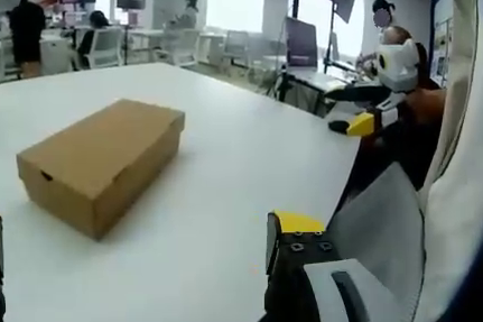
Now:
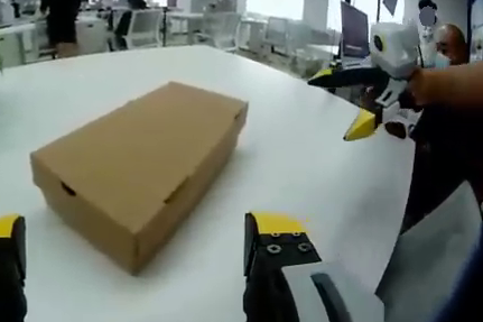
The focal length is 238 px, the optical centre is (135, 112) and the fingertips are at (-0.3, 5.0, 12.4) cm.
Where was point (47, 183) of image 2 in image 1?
[29, 175]
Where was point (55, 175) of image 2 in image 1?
[36, 167]
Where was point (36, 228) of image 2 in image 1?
[15, 220]
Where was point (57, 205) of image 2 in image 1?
[35, 195]
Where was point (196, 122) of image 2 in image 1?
[139, 129]
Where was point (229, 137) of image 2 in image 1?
[166, 139]
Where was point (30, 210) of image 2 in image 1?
[9, 207]
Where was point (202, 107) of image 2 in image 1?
[145, 117]
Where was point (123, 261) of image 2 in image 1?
[87, 229]
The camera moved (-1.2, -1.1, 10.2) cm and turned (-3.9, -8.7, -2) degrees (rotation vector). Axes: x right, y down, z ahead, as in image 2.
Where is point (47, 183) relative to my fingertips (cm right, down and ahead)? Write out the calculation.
Match in image 1: (29, 175)
Lens distortion: too large to triangulate
Depth by eye ≈ 23.8 cm
Right of the camera ≈ -9.6 cm
Down from the camera ≈ 7.7 cm
From the fingertips = (right, down, depth) - fingertips = (-9.6, 7.7, 23.8) - (-0.3, 5.0, 12.4) = (-9.3, 2.7, 11.4) cm
Between the fingers? no
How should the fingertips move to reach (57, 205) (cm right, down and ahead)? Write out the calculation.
Match in image 1: (35, 195)
Lens distortion: large, but it has little effect on this depth
With the camera's turn undone = (35, 195) rotated by (3.9, 8.7, 2) degrees = (74, 171)
Disparity in y = 171 - 205 = -34 px
Pixels from centre = 171 - 112 = 59 px
Depth = (focal length · move down - pixels from centre · move ahead) / disparity = (238 · (-1.1) - 59 · 10.2) / (-34) = (-261.8 - 601.8) / (-34) = -863.6 / (-34) = 25.4 cm
Right of the camera ≈ -9.2 cm
Down from the camera ≈ 11.0 cm
From the fingertips = (right, down, depth) - fingertips = (-9.2, 11.0, 25.4) - (-0.3, 5.0, 12.4) = (-8.9, 6.0, 13.0) cm
Between the fingers? no
